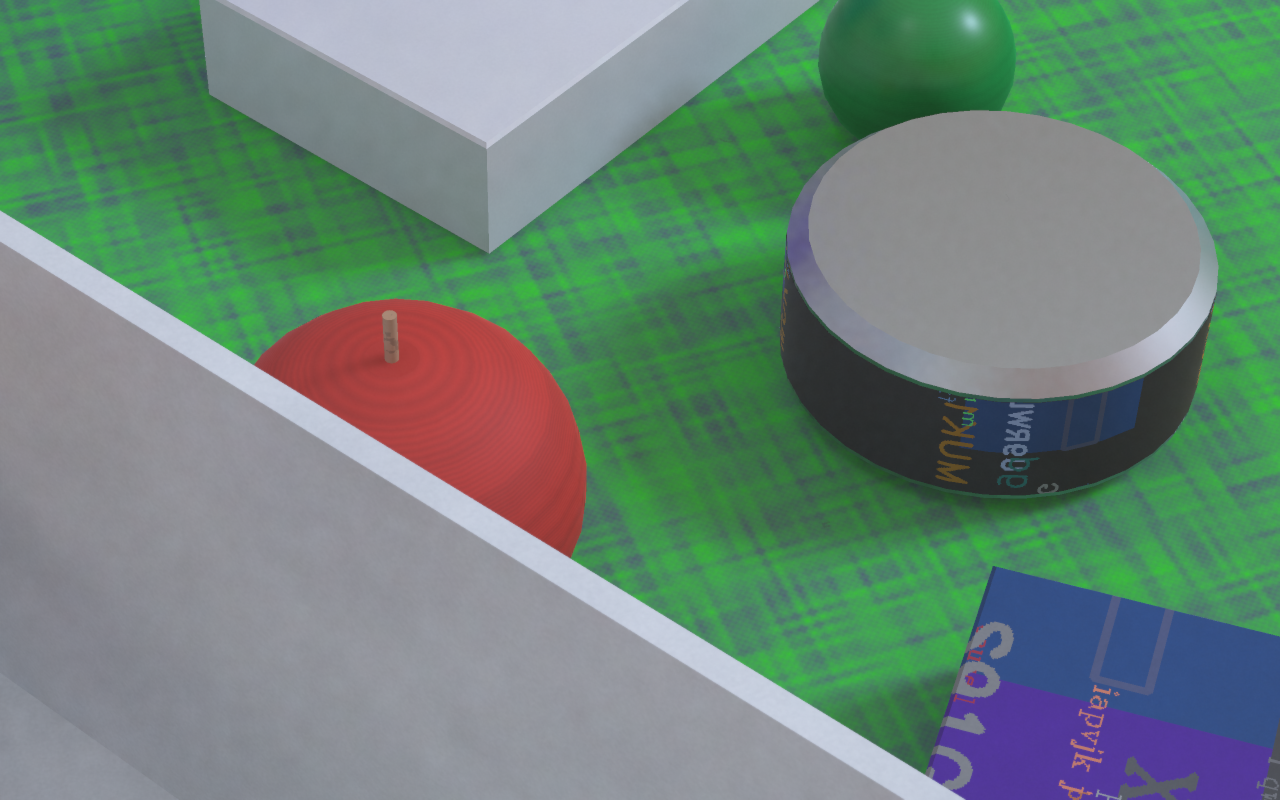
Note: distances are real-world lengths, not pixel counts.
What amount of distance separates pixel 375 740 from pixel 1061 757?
0.118m

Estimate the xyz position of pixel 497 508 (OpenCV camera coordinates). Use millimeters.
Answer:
(-24, 19, 503)

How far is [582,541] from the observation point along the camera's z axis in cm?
56.4

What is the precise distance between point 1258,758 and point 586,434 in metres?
0.156

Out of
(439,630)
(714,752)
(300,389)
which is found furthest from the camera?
(300,389)

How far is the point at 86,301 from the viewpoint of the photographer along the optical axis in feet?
1.427

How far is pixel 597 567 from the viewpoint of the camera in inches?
22.00

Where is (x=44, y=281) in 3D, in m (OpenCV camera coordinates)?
(-0.089, -0.018, 0.440)

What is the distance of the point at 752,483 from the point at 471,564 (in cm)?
17.6

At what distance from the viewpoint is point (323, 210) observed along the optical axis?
63.2 centimetres

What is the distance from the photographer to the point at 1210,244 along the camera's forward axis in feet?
1.902

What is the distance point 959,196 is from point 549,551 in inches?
8.27

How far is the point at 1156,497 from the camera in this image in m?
0.575

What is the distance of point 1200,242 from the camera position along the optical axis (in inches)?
22.68

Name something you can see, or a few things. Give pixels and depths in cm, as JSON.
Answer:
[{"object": "can", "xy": [996, 303], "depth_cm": 56.2}]

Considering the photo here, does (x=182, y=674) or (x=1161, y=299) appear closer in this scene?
(x=182, y=674)

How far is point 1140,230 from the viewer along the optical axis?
57.8 cm

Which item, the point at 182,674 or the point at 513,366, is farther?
the point at 513,366
